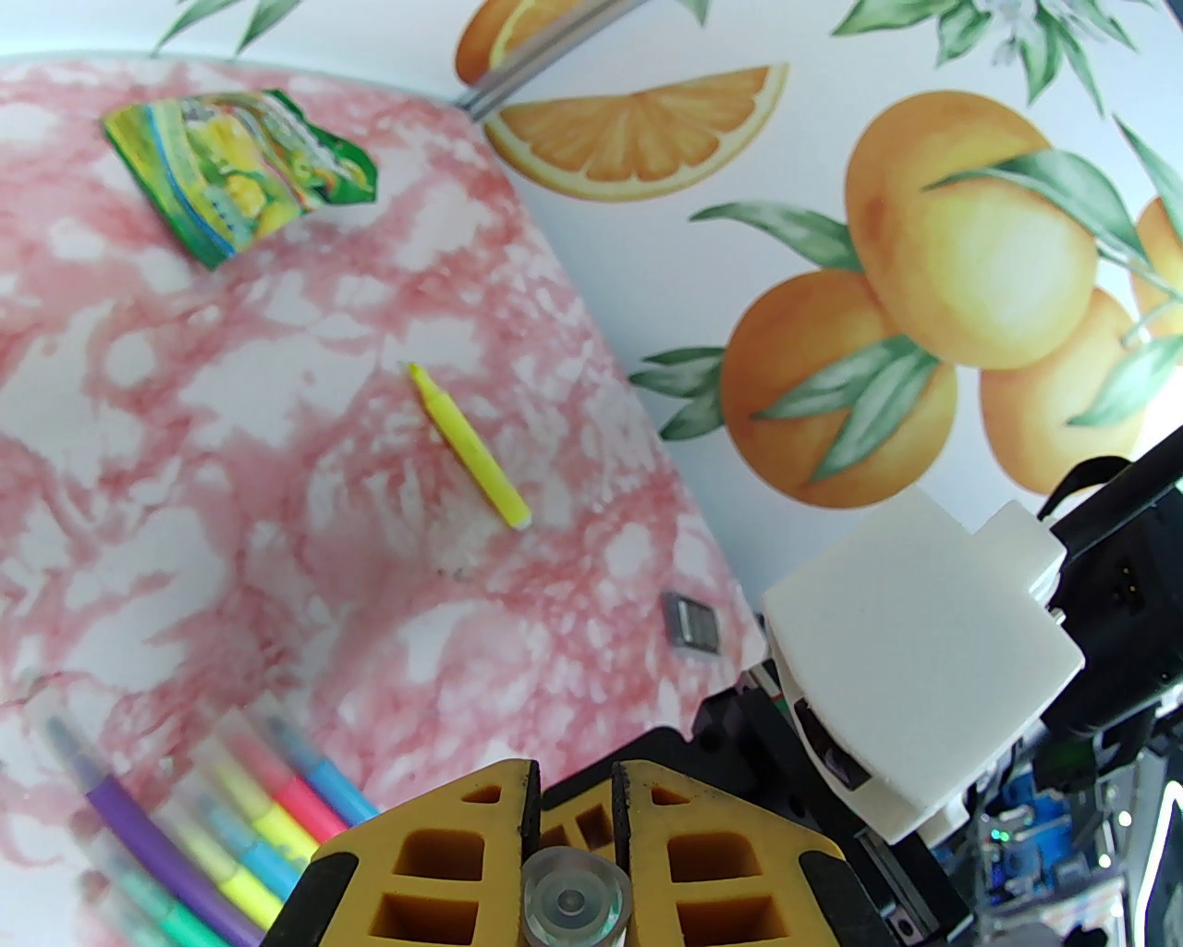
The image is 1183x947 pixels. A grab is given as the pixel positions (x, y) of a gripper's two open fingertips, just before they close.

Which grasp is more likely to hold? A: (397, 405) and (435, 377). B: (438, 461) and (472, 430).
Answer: B

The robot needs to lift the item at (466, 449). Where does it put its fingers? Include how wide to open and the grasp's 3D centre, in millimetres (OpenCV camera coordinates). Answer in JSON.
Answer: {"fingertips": [[437, 473], [465, 407]], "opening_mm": 63, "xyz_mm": [-73, -23, 375]}

